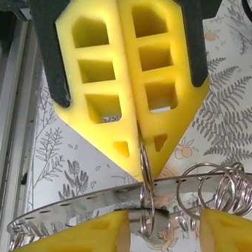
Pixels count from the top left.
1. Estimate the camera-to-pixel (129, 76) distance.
~91 millimeters
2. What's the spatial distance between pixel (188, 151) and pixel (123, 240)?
~202 millimeters
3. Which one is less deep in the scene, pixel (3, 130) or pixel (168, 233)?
Pixel (168, 233)
